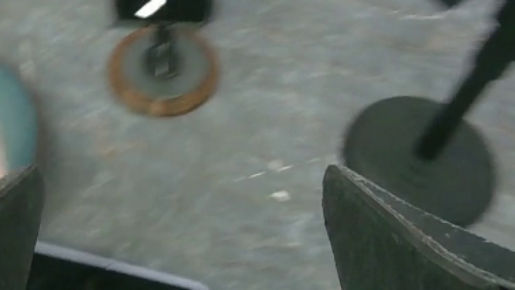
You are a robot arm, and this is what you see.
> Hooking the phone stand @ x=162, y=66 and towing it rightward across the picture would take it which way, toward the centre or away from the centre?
Toward the centre
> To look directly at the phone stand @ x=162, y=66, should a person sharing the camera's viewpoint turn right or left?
Left
